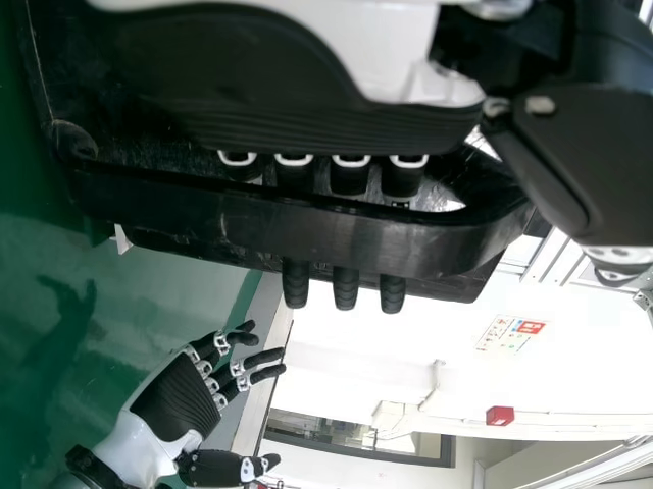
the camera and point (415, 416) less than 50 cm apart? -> no
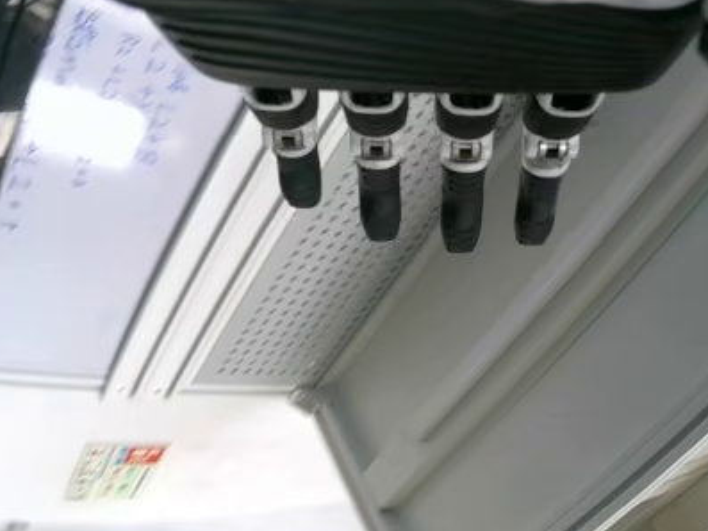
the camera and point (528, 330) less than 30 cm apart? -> no
